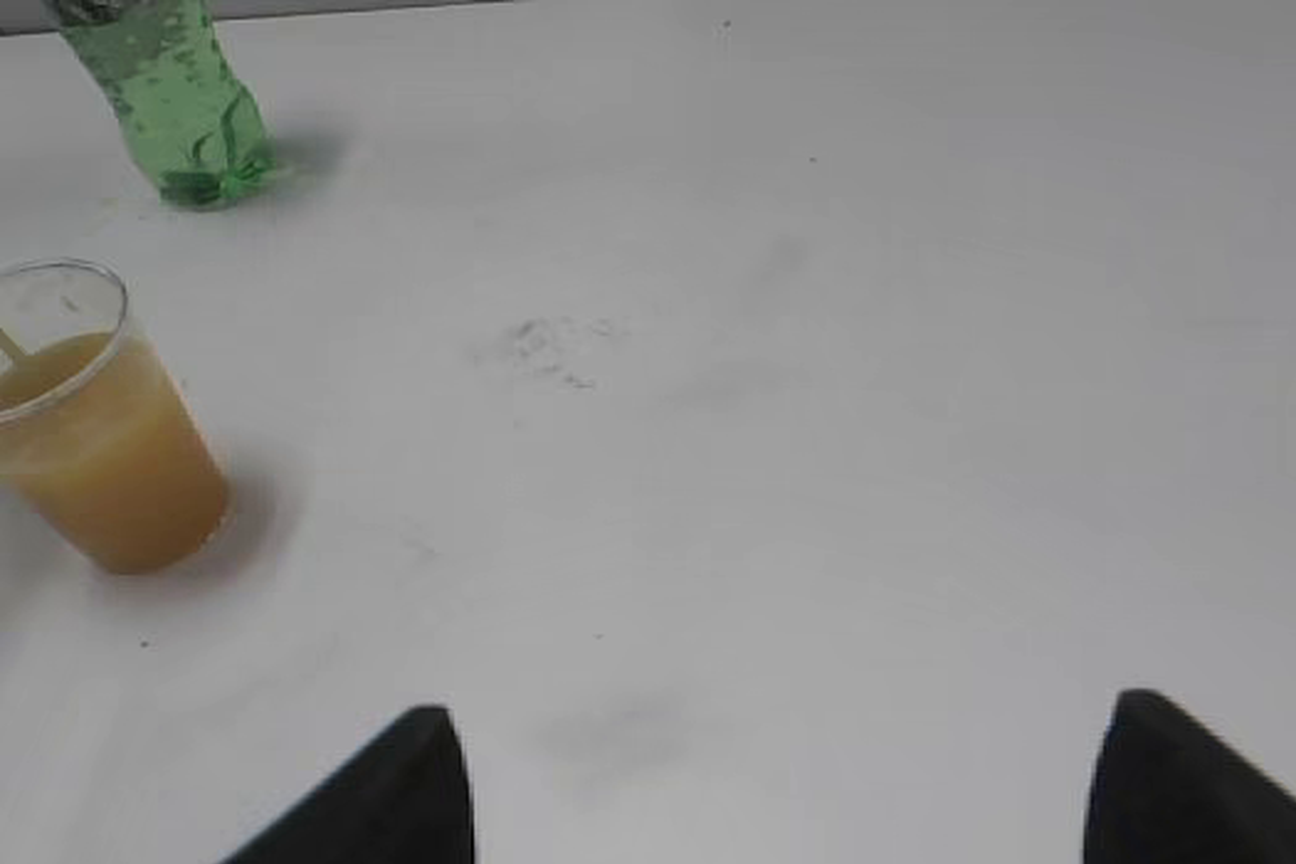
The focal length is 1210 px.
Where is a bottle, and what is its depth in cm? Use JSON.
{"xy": [193, 134], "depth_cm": 54.8}
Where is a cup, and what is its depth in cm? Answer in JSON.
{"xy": [102, 445], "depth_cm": 38.3}
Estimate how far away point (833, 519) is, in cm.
42.0
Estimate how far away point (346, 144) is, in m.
0.592
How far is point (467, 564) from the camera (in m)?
0.423
